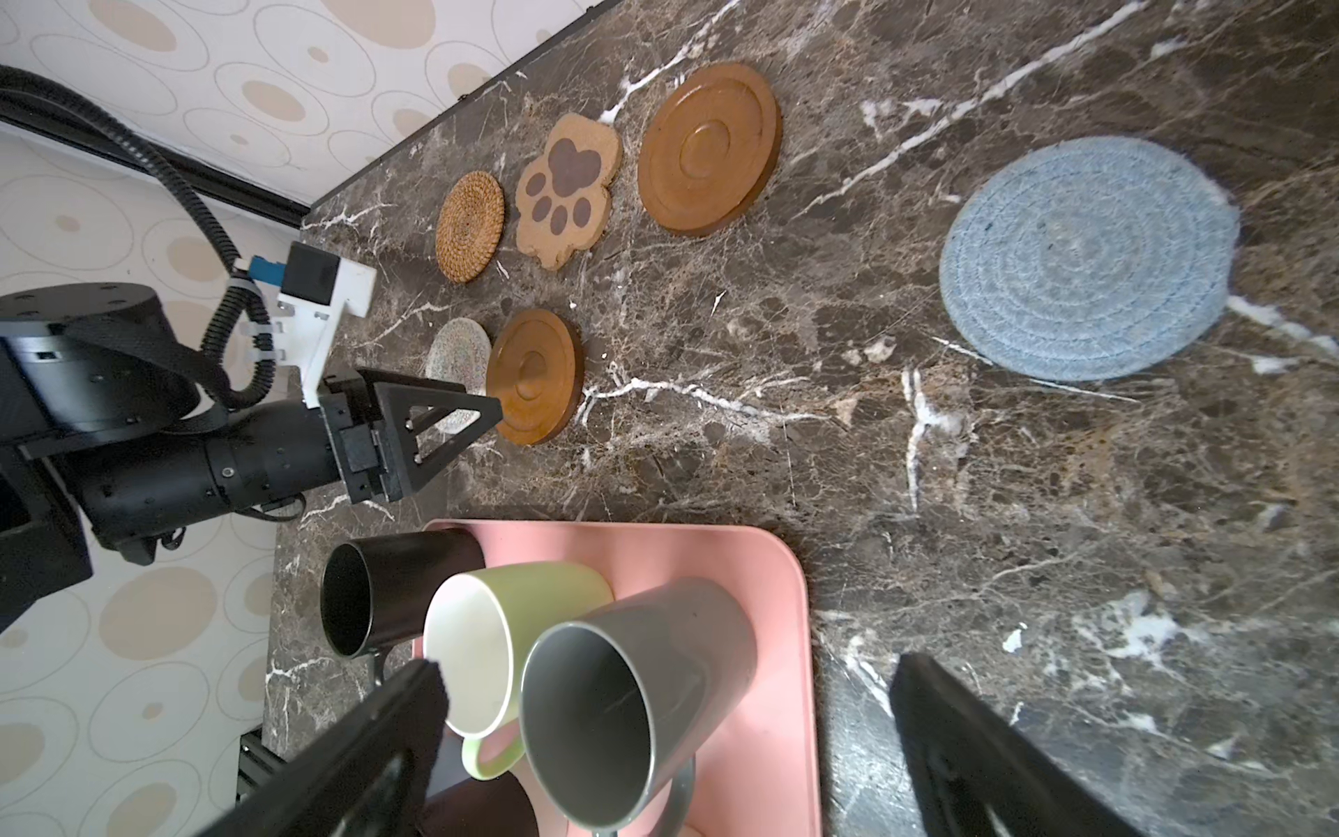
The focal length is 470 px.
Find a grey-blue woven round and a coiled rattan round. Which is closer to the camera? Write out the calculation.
Grey-blue woven round: pixel (1086, 267), depth ≈ 21.6 cm
Coiled rattan round: pixel (469, 225), depth ≈ 47.2 cm
Comparison: 21.6 < 47.2
Closer: grey-blue woven round
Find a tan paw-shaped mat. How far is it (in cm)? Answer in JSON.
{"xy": [568, 190], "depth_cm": 39.9}
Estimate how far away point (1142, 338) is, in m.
0.204
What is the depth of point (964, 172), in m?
0.250
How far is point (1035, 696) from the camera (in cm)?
21.6
